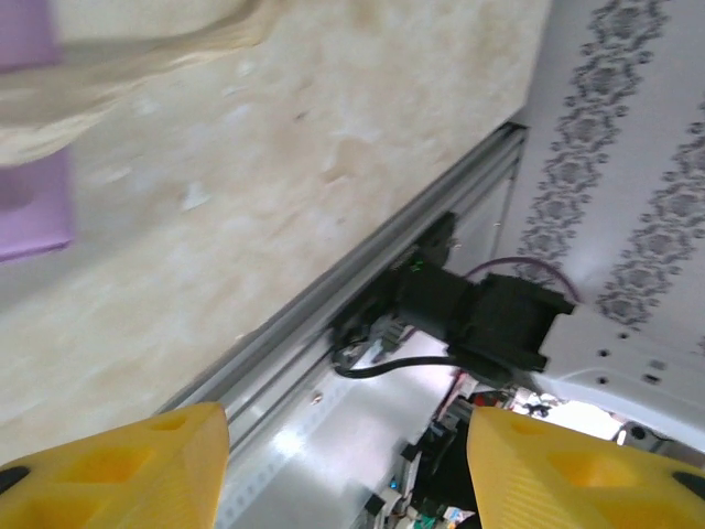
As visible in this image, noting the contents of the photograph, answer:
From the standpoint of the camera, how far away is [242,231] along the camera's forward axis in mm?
218

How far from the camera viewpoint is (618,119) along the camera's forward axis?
50.8cm

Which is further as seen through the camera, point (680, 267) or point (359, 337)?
point (680, 267)

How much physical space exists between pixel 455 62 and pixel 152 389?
305mm

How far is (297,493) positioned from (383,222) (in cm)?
29.3

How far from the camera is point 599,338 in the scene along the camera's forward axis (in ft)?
0.984

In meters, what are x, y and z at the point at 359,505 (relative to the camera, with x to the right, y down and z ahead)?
(0.023, 0.381, 0.692)

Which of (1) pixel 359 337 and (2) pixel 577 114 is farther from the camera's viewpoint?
(2) pixel 577 114

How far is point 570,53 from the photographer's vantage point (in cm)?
49.8

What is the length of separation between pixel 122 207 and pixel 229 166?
0.166 feet

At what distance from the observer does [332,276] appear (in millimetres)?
318

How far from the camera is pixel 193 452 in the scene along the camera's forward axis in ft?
0.247

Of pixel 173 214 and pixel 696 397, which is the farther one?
pixel 696 397

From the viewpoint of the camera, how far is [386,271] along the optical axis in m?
0.385

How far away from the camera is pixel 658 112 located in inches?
18.97

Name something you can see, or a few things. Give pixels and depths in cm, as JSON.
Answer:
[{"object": "table", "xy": [275, 165], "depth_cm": 21.7}]

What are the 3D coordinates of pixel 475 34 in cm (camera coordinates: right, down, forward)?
(10.2, -18.4, 33.8)

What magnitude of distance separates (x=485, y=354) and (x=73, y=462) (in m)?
0.307
